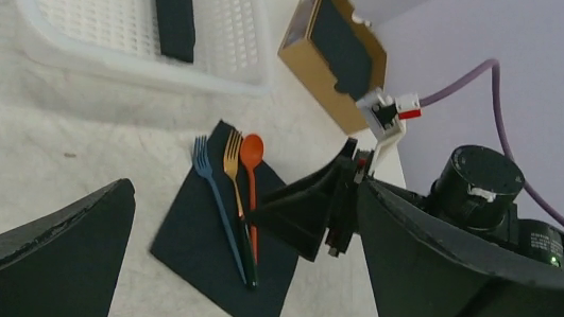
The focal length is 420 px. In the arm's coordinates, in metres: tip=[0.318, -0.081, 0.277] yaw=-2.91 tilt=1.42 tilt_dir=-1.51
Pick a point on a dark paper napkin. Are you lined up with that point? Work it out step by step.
Dark paper napkin: at (191, 242)
Where the gripper would land if it went straight down: (1, 264)
Error right in the picture ≈ 0.175 m
Error up in the picture ≈ 0.046 m
Picture right, in the arm's axes = (cos(yaw), sin(yaw)) = (cos(-2.91), sin(-2.91)) = (-0.973, -0.230)
Picture up, in the arm's axes = (-sin(yaw), cos(yaw)) = (0.230, -0.973)
Move = error right × picture right + error up × picture up = 0.175 × (-0.973, -0.230) + 0.046 × (0.230, -0.973) = (-0.160, -0.085) m
New position = tip + move = (0.318, -0.081) + (-0.160, -0.085) = (0.158, -0.166) m
Distance to move = √((-0.160)² + (-0.085)²) = 0.181 m
Lined up (within 0.02 m)? 0.181 ≥ 0.02, so no
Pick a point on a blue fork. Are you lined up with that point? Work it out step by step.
Blue fork: at (201, 157)
Where the gripper would land if it went straight down: (1, 264)
Error right in the picture ≈ 0.176 m
Error up in the picture ≈ 0.144 m
Picture right, in the arm's axes = (cos(yaw), sin(yaw)) = (cos(-2.91), sin(-2.91)) = (-0.973, -0.230)
Picture up, in the arm's axes = (-sin(yaw), cos(yaw)) = (0.230, -0.973)
Move = error right × picture right + error up × picture up = 0.176 × (-0.973, -0.230) + 0.144 × (0.230, -0.973) = (-0.138, -0.181) m
New position = tip + move = (0.318, -0.081) + (-0.138, -0.181) = (0.180, -0.262) m
Distance to move = √((-0.138)² + (-0.181)²) = 0.228 m
Lined up (within 0.02 m)? 0.228 ≥ 0.02, so no
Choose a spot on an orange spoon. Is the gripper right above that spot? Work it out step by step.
Orange spoon: at (253, 145)
Where the gripper would land if it went straight down: (1, 264)
Error right in the picture ≈ 0.250 m
Error up in the picture ≈ 0.181 m
Picture right, in the arm's axes = (cos(yaw), sin(yaw)) = (cos(-2.91), sin(-2.91)) = (-0.973, -0.230)
Picture up, in the arm's axes = (-sin(yaw), cos(yaw)) = (0.230, -0.973)
Move = error right × picture right + error up × picture up = 0.250 × (-0.973, -0.230) + 0.181 × (0.230, -0.973) = (-0.202, -0.234) m
New position = tip + move = (0.318, -0.081) + (-0.202, -0.234) = (0.116, -0.315) m
Distance to move = √((-0.202)² + (-0.234)²) = 0.309 m
Lined up (within 0.02 m)? 0.309 ≥ 0.02, so no
